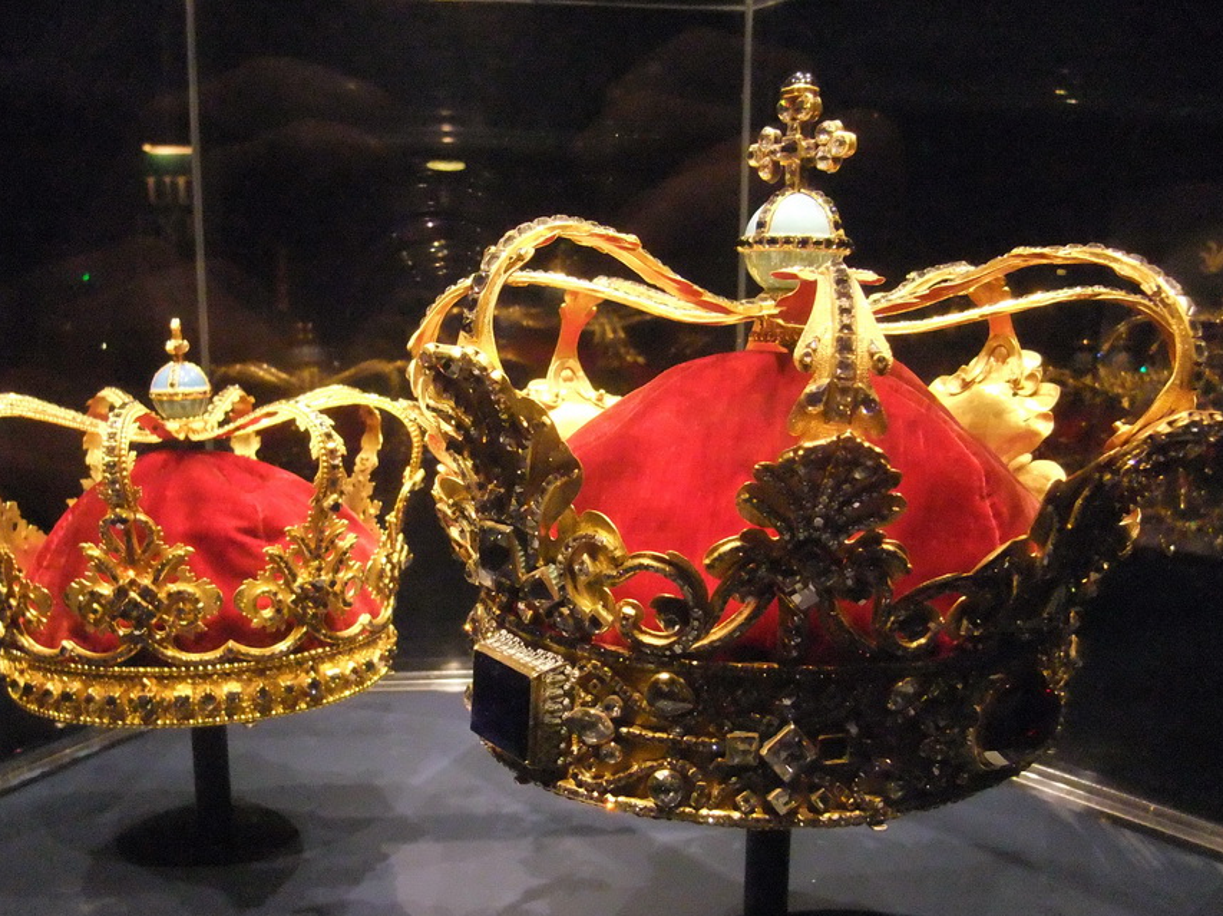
### How far from the camera would you say the smaller gold crown at (195, 551) is? A rough figure will do. Don't use digits.
five hundred thirty-five millimetres

### Looking at this photo, is the metal support rod at (211, 786) or the dark gemstone at (501, 705) farther from where the picture was taken?
the metal support rod

### Tell me the distance from the viewpoint to point (1018, 58). A rough figure will do. Don't use digits.
six hundred six millimetres

### distance camera point (79, 746)
A rough figure will do. Don't use digits.
six hundred eighty-five millimetres

### What's the distance to point (1174, 75) from the camera position? A rough figure will do. Don't use digits.
five hundred fifty-four millimetres

### Less than 900 millimetres between the lens and point (492, 476)? True or false?
true

### How far does the metal support rod at (211, 786) sit from point (492, 476)? A rough figure will do. Don't use digits.
two hundred fifty-four millimetres

### Estimate the true distance between the smaller gold crown at (195, 551) and point (79, 746). A rough figure will do. Don't use digits.
one hundred ninety-eight millimetres

